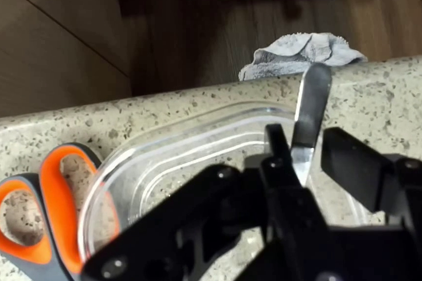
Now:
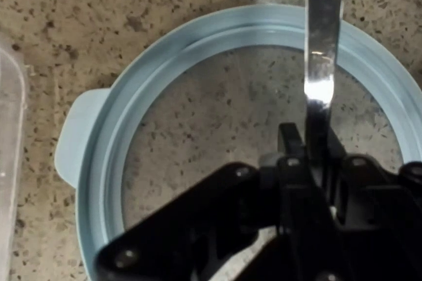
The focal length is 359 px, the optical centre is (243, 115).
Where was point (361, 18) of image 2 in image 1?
out of view
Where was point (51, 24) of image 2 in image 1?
[389, 123]
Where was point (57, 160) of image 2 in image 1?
hidden
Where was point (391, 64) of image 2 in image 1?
out of view
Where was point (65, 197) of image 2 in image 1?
hidden
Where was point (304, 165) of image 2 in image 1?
on the gripper
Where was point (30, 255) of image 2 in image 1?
out of view
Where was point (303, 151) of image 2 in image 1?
on the gripper
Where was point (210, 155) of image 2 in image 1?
out of view
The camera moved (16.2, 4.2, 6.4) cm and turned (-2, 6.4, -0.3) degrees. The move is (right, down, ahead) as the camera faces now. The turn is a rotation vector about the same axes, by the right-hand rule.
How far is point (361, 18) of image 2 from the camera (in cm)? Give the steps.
Match in image 1: out of view, so can't triangulate
Depth ≈ 20.6 cm
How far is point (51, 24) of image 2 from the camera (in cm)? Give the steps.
Match in image 1: (389, 123)
Lens distortion: small
With the camera's turn undone = (389, 123) rotated by (2, -6.4, 0.3) degrees = (344, 111)
Parallax in x = 344 - 51 = 293 px
Pixels from centre = 344 - 243 = 101 px
Depth = (focal length * move right - pixels from centre * move ahead) / parallax = (359 * 16.2 - 101 * 6.4) / 293 = (5815.8 - 646.4) / 293 = 5169.4 / 293 = 17.6 cm
